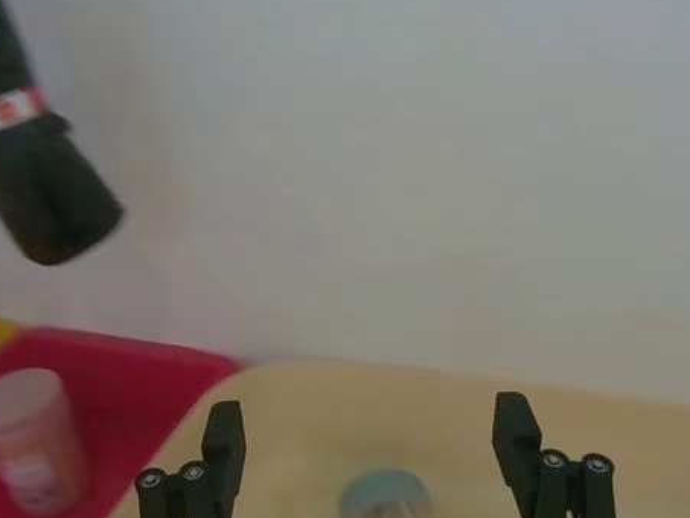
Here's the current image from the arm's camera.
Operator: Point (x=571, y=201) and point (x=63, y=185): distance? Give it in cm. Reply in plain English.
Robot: Straight-line distance, point (x=571, y=201) to point (x=63, y=185): 22.7 cm.
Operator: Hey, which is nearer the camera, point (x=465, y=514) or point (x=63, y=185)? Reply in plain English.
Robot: From the camera's viewpoint, the closer of point (x=465, y=514) and point (x=63, y=185) is point (x=63, y=185).
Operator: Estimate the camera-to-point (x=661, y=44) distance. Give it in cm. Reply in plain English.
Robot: Point (x=661, y=44) lies at roughly 24.7 cm from the camera.
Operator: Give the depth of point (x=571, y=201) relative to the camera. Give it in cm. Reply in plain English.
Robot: Along the camera's viewing axis, point (x=571, y=201) is 28.3 cm out.
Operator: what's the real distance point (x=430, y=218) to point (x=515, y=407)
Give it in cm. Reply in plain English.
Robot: Straight-line distance, point (x=430, y=218) to point (x=515, y=407): 15.8 cm.
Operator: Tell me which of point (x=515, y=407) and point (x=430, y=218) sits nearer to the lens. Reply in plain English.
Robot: Of point (x=515, y=407) and point (x=430, y=218), the camera is closer to point (x=515, y=407).
